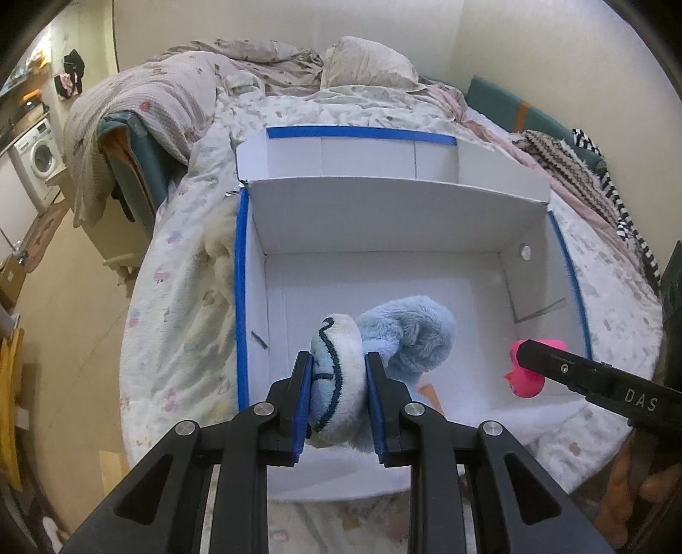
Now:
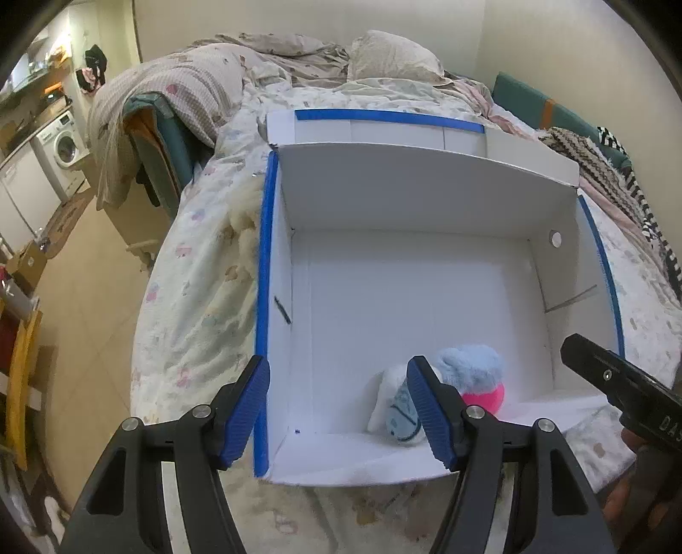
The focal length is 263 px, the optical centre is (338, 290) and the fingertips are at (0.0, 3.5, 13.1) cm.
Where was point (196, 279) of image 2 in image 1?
[175, 305]
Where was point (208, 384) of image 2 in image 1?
[195, 407]
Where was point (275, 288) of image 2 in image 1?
[251, 320]
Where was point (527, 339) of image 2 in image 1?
[496, 350]
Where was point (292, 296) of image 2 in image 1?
[268, 320]
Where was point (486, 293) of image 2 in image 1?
[455, 309]
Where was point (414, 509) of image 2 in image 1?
[394, 513]
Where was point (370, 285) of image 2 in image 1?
[342, 307]
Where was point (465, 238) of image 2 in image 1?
[434, 256]
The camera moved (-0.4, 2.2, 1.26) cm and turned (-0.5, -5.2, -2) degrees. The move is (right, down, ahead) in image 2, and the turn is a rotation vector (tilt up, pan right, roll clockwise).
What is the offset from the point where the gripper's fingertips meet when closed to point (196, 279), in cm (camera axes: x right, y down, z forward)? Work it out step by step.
Same point in image 1: (175, 305)
Lens distortion: too large to triangulate
Depth by eye ~ 28.4 cm
Right of the camera ~ -17.1 cm
Down from the camera ~ -1.3 cm
From the fingertips = (right, down, depth) - fingertips = (-17.1, -1.3, 28.4) - (0.0, 3.5, 13.1) = (-17.1, -4.8, 15.3) cm
Between the fingers? no
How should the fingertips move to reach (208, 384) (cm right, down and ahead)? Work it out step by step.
Same point in image 1: (195, 407)
Lens distortion: too large to triangulate
Depth by eye ~ 23.1 cm
Right of the camera ~ -13.2 cm
Down from the camera ~ 9.6 cm
From the fingertips = (right, down, depth) - fingertips = (-13.2, 9.6, 23.1) - (0.0, 3.5, 13.1) = (-13.2, 6.1, 10.0) cm
Between the fingers? no
